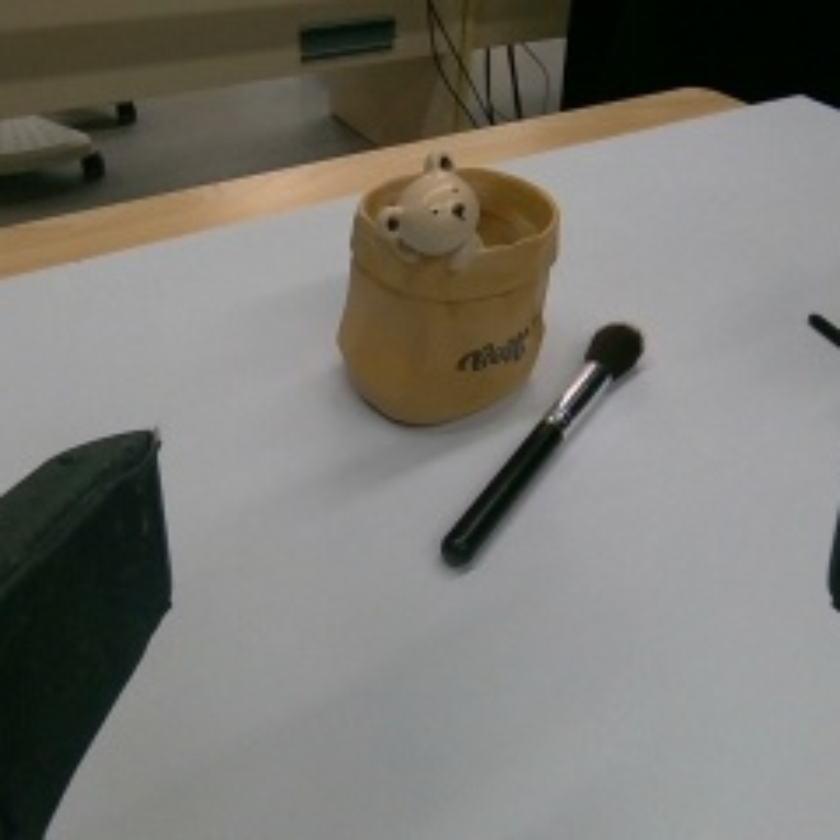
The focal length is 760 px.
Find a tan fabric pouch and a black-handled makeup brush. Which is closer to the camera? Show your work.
Tan fabric pouch: at (442, 323), depth ≈ 27.3 cm
Black-handled makeup brush: at (614, 355), depth ≈ 32.8 cm
Compare the depths: 27.3 < 32.8
Answer: tan fabric pouch
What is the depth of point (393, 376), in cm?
29.0
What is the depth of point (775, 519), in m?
0.279
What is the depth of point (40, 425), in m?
0.296
